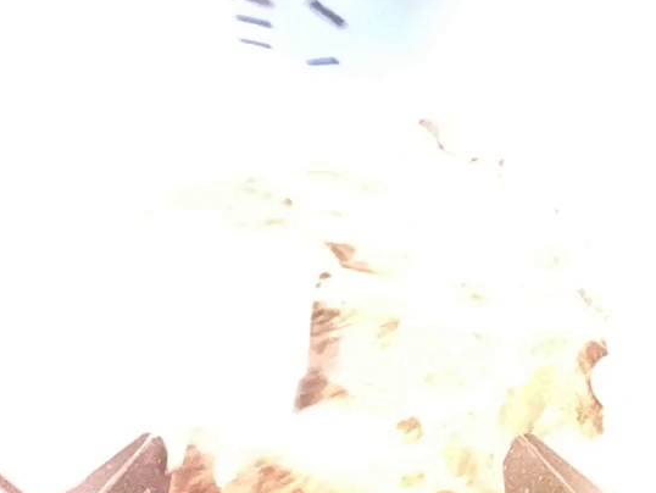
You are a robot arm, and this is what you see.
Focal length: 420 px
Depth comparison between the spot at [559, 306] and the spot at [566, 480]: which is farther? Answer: the spot at [559, 306]
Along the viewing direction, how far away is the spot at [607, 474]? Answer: 10.2 cm
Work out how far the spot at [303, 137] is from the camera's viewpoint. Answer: 12.9 cm
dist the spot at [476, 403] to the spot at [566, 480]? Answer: 4.3 cm
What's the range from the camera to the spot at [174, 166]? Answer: 12.5 cm
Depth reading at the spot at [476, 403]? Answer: 10.8 cm
